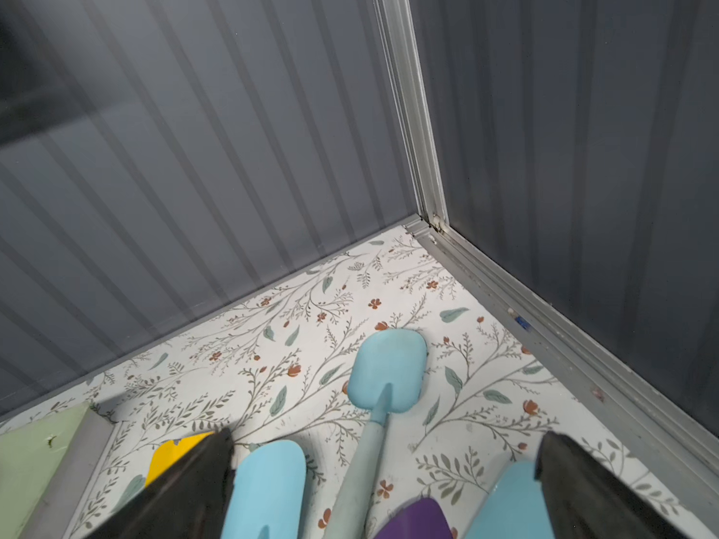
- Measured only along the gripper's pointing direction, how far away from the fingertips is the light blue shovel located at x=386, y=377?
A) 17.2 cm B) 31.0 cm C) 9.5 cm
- A
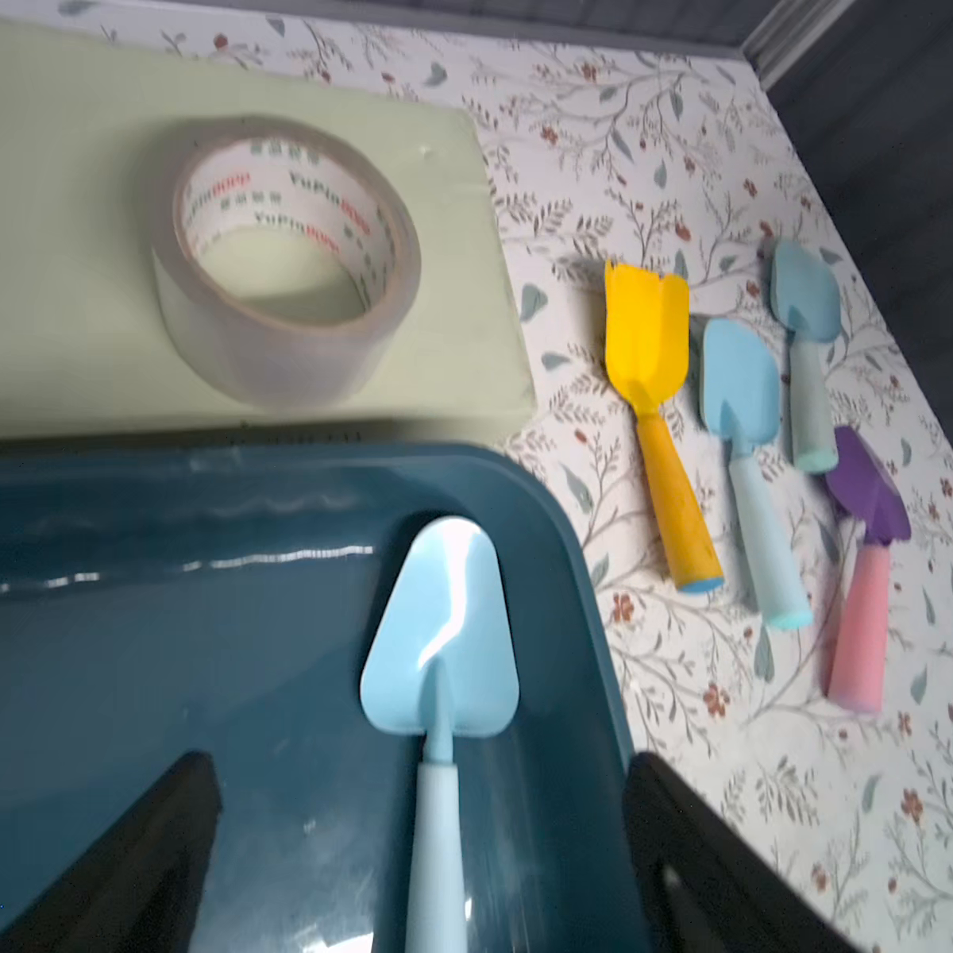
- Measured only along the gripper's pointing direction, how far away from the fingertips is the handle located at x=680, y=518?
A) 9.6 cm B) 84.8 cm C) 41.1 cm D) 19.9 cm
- D
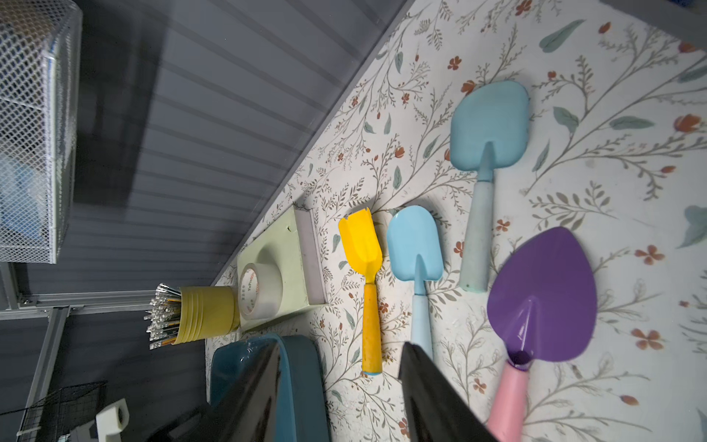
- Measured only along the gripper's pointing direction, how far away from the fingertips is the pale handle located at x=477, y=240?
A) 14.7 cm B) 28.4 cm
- A
